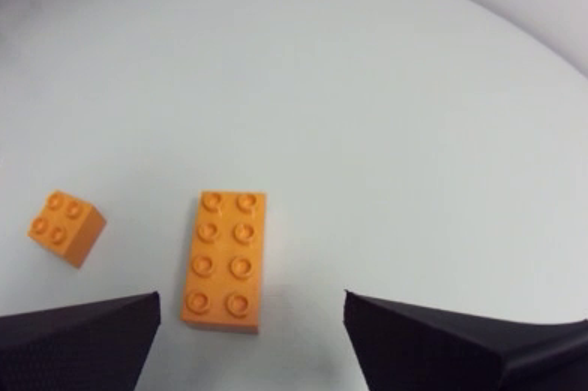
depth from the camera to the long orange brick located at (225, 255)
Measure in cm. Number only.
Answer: 14.5
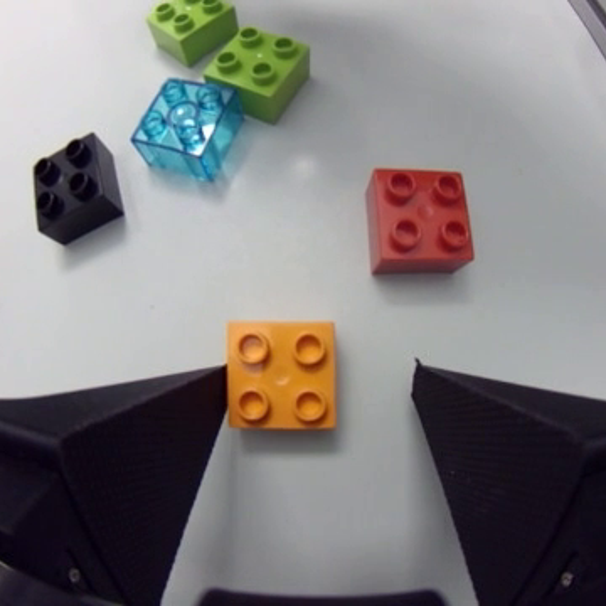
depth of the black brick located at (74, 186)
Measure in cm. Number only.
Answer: 11.5
